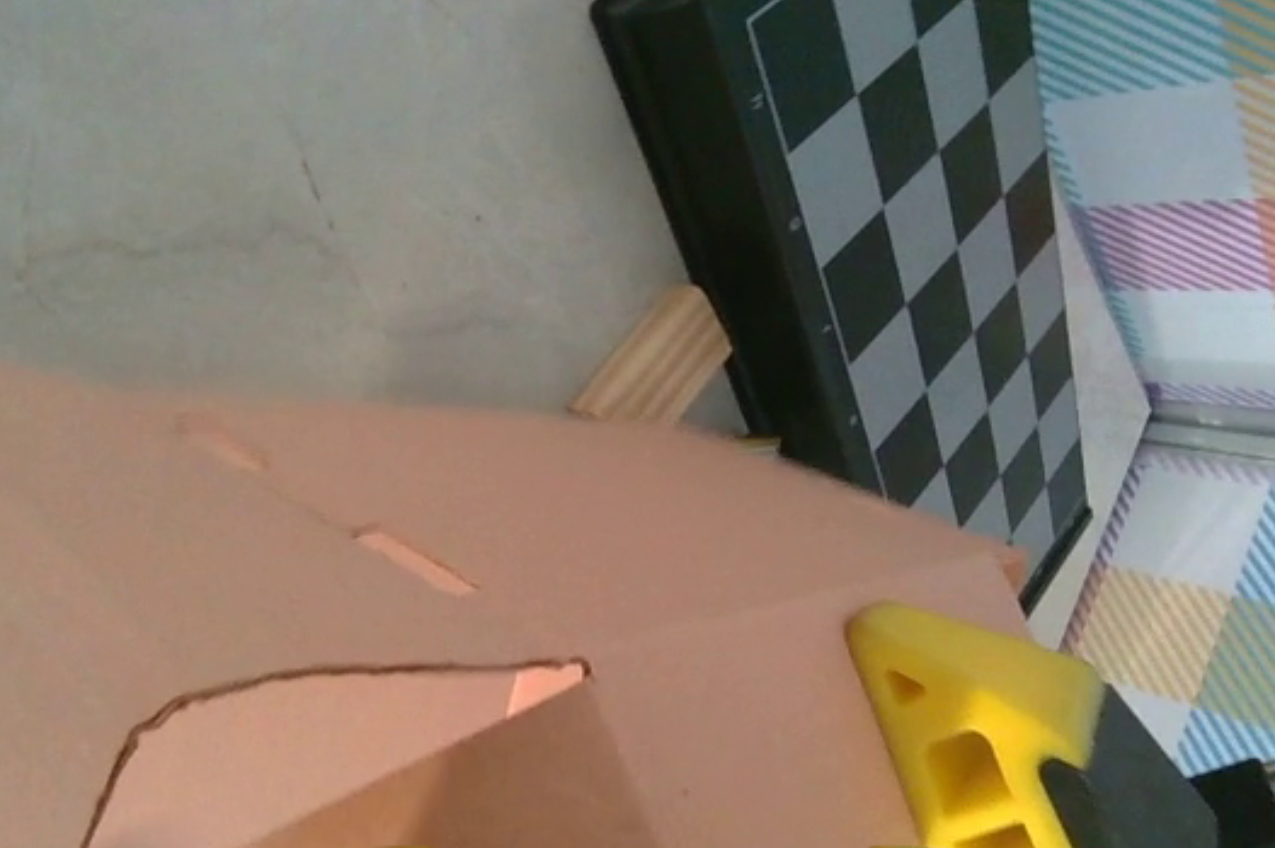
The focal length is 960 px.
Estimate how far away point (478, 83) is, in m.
0.258
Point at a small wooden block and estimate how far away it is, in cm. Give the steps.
Location: (670, 354)
Edge pixels: (625, 342), (694, 399)
Size in pixels = √((694 - 625)² + (399 - 342)²) = 89 px
Real size ≈ 3.1 cm
Depth = focal length · real size / size in pixels = 960 · 3.1 / 89 = 33.4 cm
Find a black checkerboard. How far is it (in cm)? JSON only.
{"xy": [832, 105], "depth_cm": 29.9}
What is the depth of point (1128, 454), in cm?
68.0
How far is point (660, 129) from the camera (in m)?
0.295
